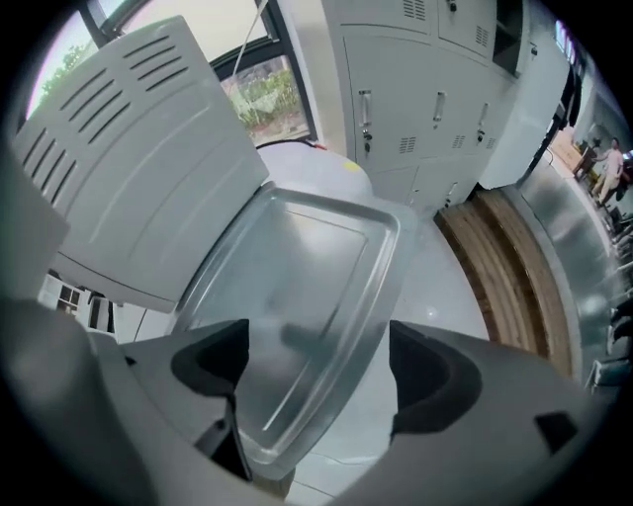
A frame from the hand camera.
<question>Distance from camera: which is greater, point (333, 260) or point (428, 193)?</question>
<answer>Point (428, 193).</answer>
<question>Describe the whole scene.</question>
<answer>A gripper with black-tipped jaws is held above a shiny metal tray, which rests on a white surface next to a light grey slotted plastic panel that looks like a chair back. Behind it are pale lockers with handles and vents, a window with greenery outside, and brown wood-look steps. At the far right, someone in light clothing can be seen in the background.</answer>
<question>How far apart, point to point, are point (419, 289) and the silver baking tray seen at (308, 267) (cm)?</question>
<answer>90.2 centimetres.</answer>
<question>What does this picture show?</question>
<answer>It shows a wide-angle view from a gripper over a metal tray in a room with pale lockers and a window.</answer>
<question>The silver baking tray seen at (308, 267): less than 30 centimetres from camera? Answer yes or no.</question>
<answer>Yes.</answer>
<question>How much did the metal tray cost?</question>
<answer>The photo doesn't show the tray's price, so I can't tell.</answer>
